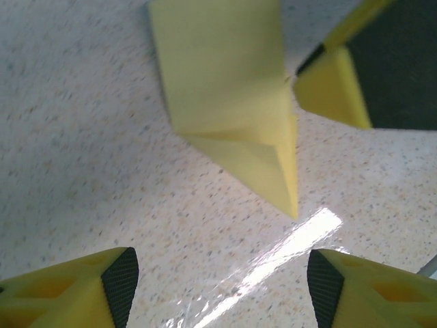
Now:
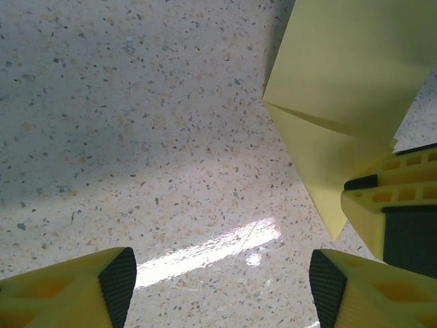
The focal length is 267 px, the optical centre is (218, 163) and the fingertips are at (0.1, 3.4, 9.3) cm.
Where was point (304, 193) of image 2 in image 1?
[245, 190]
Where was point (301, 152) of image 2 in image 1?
[226, 158]
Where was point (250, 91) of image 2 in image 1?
[160, 130]
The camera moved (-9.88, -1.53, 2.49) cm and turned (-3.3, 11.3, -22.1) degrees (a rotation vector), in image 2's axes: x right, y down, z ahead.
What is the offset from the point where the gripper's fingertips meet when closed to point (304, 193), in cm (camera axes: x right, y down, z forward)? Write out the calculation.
Same point in image 1: (245, 190)
Lens distortion: small
Corrected for the turn = (245, 190) rotated by (3.3, -11.3, 22.1) degrees = (184, 173)
Disparity in x = 184 - 304 = -120 px
Pixels from centre = 184 - 218 = -34 px
Depth = (focal length · move right - pixels from centre · move ahead) / disparity = (267 · (-9.88) - (-34) · 2.49) / (-120) = (-2637.96 - (-84.66)) / (-120) = -2553.3 / (-120) = 21.3 cm
Right of the camera = (x - centre x) · depth / focal length = (304 - 218) · 21.3 / 267 = 6.9 cm
Down from the camera = (y - centre y) · depth / focal length = (193 - 163) · 21.3 / 267 = 2.4 cm
Offset = (right, down, depth) - fingertips = (6.9, 2.4, 21.3) - (0.1, 3.4, 9.3) = (6.8, -1.0, 12.0) cm
Would the fingertips close on that exact spot? no
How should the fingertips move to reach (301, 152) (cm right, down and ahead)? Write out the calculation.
Same point in image 1: (226, 158)
Lens distortion: small
Corrected for the turn = (226, 158) rotated by (3.3, -11.3, 22.1) degrees = (178, 136)
Disparity in x = 178 - 301 = -123 px
Pixels from centre = 178 - 218 = -40 px
Depth = (focal length · move right - pixels from centre · move ahead) / disparity = (267 · (-9.88) - (-40) · 2.49) / (-123) = (-2637.96 - (-99.6)) / (-123) = -2538.36 / (-123) = 20.6 cm
Right of the camera = (x - centre x) · depth / focal length = (301 - 218) · 20.6 / 267 = 6.4 cm
Down from the camera = (y - centre y) · depth / focal length = (152 - 163) · 20.6 / 267 = -0.8 cm
Offset = (right, down, depth) - fingertips = (6.4, -0.8, 20.6) - (0.1, 3.4, 9.3) = (6.3, -4.2, 11.3) cm
Would the fingertips close on that exact spot? no
